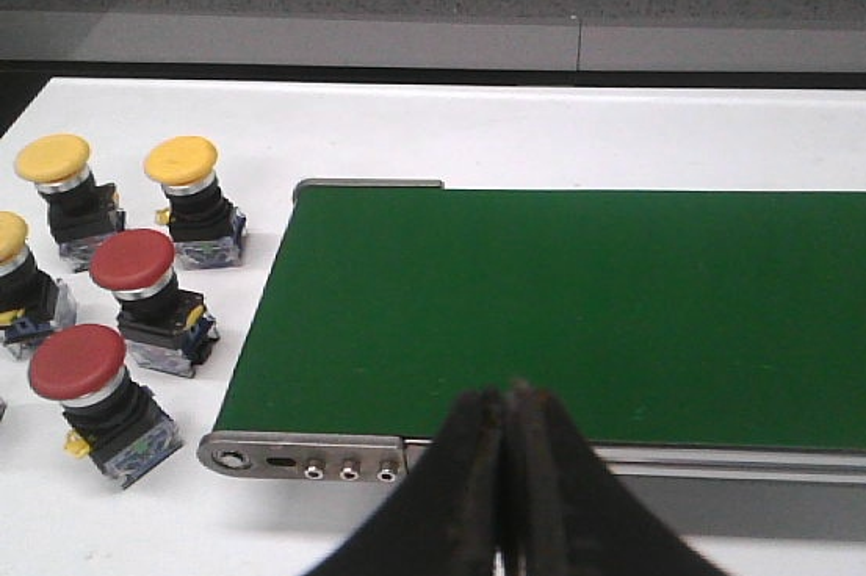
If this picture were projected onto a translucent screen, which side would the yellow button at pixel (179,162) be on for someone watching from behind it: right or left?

right

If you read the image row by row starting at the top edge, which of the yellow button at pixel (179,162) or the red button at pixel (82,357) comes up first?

the yellow button

